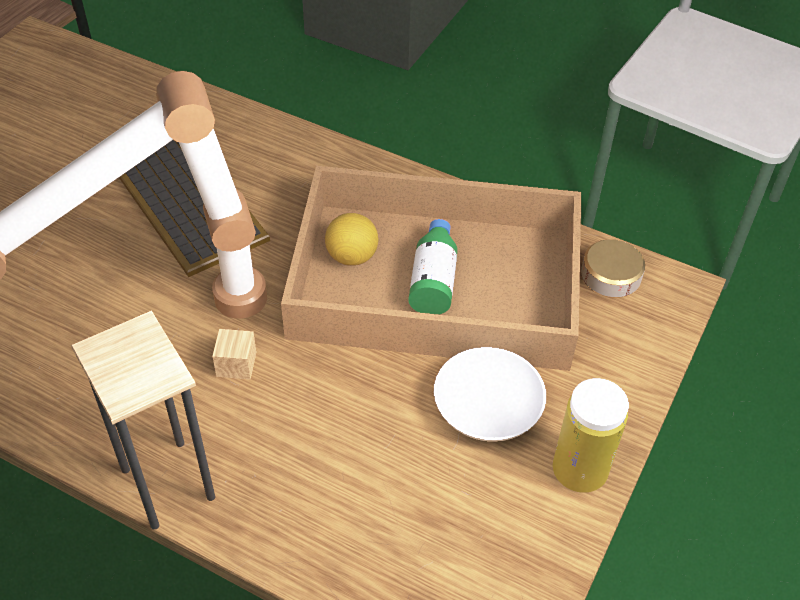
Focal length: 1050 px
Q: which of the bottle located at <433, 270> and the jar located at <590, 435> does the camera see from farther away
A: bottle
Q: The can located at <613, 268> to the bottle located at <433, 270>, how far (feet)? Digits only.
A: 0.8
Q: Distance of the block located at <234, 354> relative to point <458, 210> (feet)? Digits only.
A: 1.3
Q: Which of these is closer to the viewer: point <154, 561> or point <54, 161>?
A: point <54, 161>
